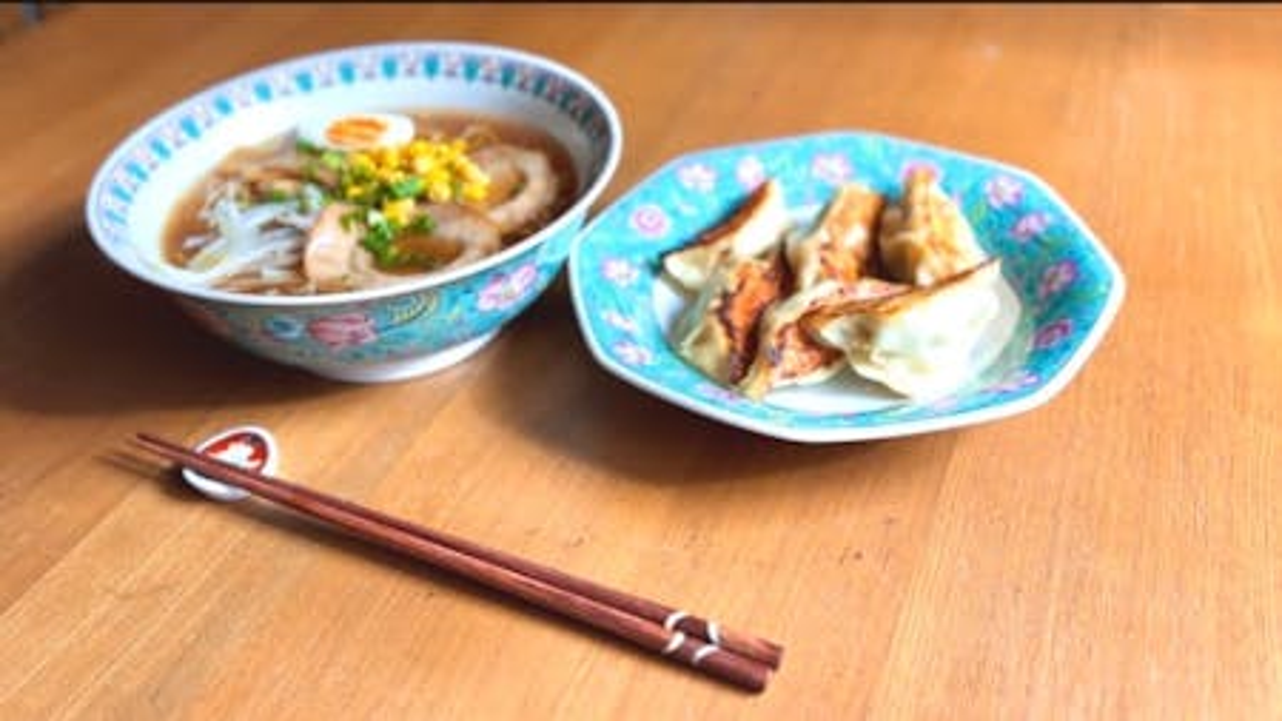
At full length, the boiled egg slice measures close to 1.9 inches.
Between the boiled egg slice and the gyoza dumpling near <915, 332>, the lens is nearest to the gyoza dumpling.
